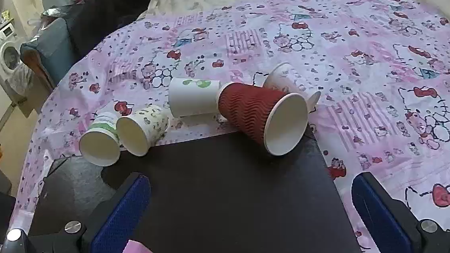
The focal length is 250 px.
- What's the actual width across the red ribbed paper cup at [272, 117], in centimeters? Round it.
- 7 cm
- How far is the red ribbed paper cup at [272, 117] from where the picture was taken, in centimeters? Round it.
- 29 cm
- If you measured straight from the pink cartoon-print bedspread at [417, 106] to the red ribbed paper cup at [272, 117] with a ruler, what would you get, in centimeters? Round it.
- 25 cm
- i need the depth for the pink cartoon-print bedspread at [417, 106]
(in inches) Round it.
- 13 in
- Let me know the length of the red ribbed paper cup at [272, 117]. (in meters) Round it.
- 0.13 m
